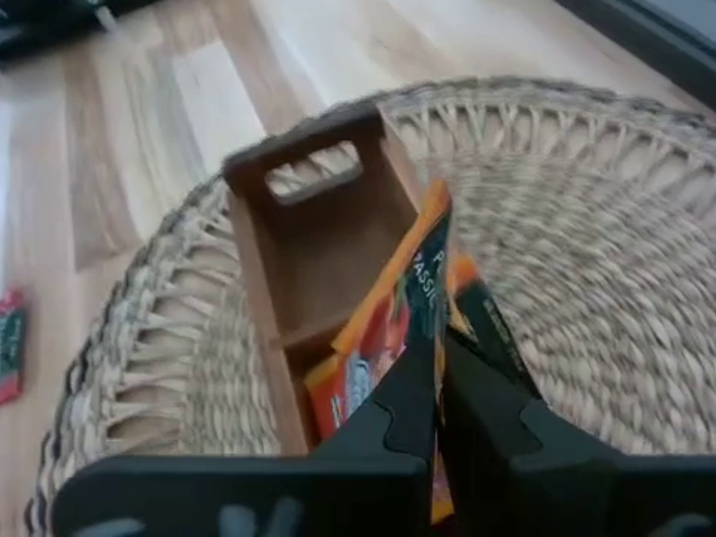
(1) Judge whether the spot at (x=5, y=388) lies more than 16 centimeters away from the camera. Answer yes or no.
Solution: Yes
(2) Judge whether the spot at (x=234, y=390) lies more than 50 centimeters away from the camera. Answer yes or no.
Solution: No
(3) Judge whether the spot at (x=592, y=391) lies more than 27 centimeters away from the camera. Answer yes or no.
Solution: No
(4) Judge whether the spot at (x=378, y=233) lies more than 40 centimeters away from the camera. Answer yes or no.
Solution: No
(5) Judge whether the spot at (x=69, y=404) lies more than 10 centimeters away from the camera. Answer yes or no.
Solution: Yes
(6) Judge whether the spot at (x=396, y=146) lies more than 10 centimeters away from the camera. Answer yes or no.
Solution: Yes
